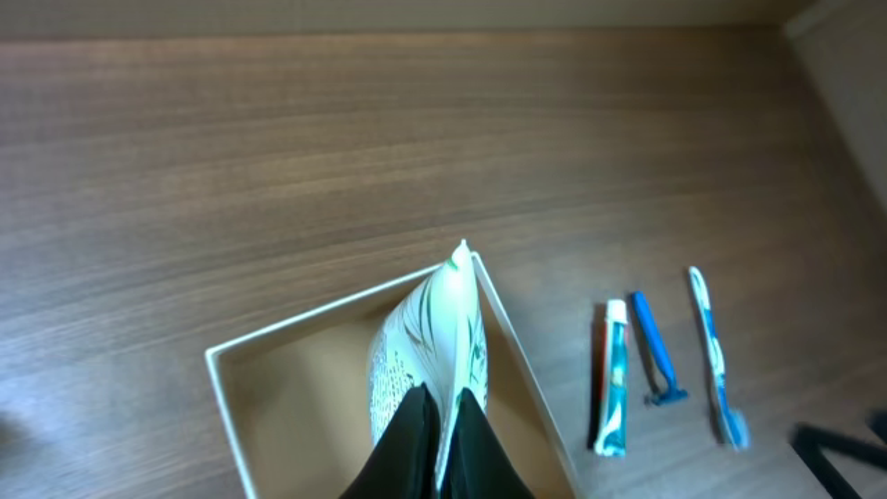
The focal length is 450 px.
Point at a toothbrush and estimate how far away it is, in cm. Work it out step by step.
Pixel: (735, 429)
Endpoints: (688, 273), (740, 449)
Size in pixels = sqrt((740 - 688)^2 + (449 - 273)^2) = 184 px
Physical size: about 18.5 cm
Distance = focal length * physical size / size in pixels = 450 * 18.5 / 184 = 45.2 cm
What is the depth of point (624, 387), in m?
0.424
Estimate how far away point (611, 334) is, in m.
0.434
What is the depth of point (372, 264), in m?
0.407
